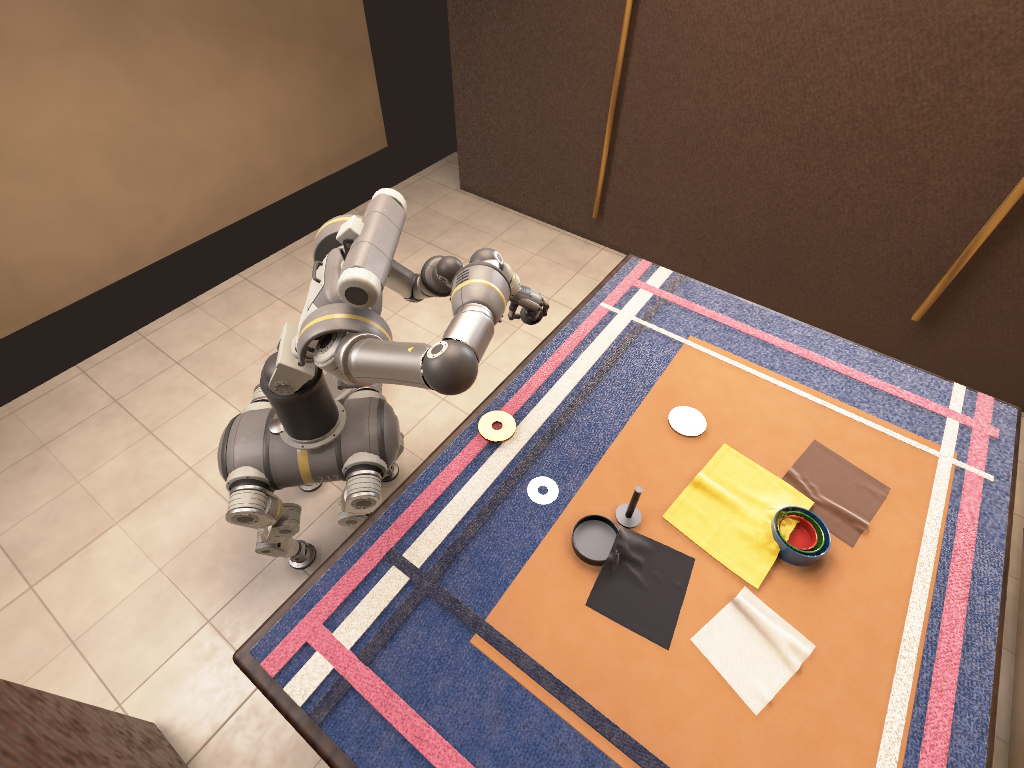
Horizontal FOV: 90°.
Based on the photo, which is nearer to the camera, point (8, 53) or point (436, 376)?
point (436, 376)

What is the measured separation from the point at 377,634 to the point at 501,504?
1.242 ft

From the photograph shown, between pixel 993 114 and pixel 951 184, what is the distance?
0.257m

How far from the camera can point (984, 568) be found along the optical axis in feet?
3.688

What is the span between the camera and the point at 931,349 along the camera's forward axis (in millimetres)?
2414

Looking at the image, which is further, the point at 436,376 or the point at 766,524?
the point at 766,524

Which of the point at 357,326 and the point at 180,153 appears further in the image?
the point at 180,153

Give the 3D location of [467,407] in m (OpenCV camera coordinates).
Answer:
(-0.204, 0.108, 2.328)

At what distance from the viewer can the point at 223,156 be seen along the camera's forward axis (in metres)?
3.064

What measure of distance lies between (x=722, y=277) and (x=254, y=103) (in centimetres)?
294.9

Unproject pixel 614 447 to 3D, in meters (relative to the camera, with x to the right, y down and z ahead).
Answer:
(0.266, 0.165, 1.320)

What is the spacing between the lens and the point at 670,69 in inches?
92.19

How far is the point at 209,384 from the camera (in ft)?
7.879

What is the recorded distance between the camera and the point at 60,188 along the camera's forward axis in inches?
98.69

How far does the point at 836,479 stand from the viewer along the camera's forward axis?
1.264m

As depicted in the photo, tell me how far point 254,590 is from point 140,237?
226.5 centimetres

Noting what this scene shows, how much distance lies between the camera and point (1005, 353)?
2243mm

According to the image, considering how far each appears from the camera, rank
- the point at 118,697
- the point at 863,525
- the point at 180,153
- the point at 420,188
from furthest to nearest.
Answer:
the point at 420,188, the point at 180,153, the point at 118,697, the point at 863,525

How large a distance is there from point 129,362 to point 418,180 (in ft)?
7.153

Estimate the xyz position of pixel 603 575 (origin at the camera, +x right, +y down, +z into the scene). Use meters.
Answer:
(0.197, 0.413, 1.096)

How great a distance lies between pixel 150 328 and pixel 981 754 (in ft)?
11.032

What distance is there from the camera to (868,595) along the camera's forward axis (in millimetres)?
1081

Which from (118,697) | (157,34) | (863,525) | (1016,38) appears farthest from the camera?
(157,34)
